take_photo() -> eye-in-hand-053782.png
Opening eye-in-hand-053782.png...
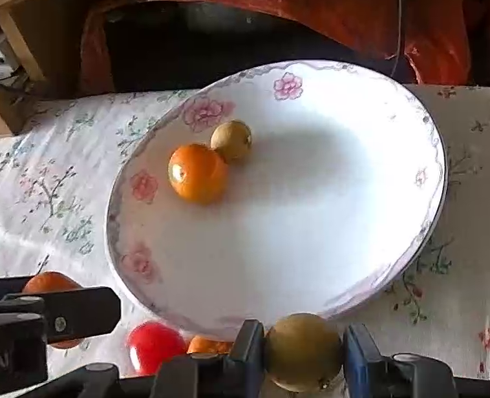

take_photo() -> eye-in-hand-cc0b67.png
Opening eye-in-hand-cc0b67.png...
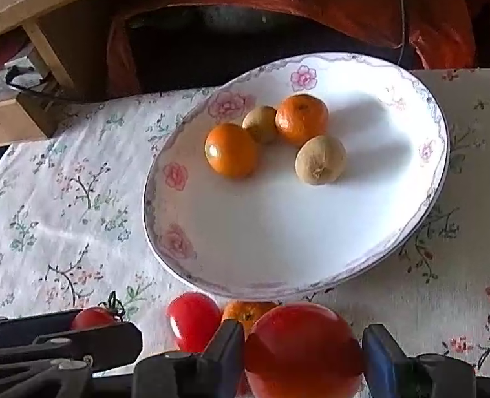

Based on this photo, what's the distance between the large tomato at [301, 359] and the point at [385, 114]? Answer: About 20 centimeters.
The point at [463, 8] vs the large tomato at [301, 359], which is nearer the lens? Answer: The large tomato at [301, 359].
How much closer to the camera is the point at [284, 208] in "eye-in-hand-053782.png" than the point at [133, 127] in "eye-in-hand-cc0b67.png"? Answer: 15 centimeters.
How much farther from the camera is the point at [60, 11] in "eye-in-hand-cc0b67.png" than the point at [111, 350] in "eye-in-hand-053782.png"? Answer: 18 centimeters.
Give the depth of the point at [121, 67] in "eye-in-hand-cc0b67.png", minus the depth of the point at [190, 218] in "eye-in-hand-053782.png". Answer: 19 centimeters.
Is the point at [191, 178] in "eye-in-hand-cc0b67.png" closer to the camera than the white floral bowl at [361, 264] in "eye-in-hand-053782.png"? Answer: No.
